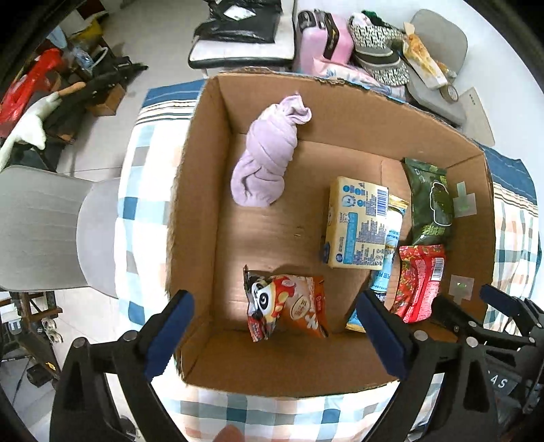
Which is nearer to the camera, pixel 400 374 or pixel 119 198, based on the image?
pixel 400 374

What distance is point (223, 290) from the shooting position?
0.229 meters

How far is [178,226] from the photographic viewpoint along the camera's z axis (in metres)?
0.134

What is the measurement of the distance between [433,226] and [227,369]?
27.5cm

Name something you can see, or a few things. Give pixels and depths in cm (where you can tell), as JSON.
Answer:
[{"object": "pink case", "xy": [323, 40]}, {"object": "yellow-blue pack", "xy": [357, 227], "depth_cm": 20.0}, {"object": "orange snack bag", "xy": [289, 307], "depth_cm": 17.9}, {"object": "rolled lilac cloth", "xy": [267, 153], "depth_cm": 18.4}, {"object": "red packet", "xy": [420, 280], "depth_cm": 19.8}, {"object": "light blue pouch", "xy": [382, 275], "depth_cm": 21.0}]

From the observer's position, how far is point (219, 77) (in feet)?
0.453

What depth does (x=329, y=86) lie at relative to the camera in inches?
5.63

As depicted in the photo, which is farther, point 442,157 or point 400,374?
point 442,157

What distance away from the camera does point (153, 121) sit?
240 mm

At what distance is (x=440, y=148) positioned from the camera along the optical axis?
189 mm

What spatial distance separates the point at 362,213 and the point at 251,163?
0.123 metres

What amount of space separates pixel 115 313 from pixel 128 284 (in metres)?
0.984

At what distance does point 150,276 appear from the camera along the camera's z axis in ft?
0.751

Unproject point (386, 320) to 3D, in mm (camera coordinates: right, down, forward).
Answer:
(50, 40, 76)

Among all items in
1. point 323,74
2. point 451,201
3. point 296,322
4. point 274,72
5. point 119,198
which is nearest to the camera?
point 274,72

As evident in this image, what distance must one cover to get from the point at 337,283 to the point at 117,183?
68.7cm

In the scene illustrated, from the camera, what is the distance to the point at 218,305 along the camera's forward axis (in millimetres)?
227

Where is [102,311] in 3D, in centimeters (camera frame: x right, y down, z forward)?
(-99.6, 46.9, 83.6)
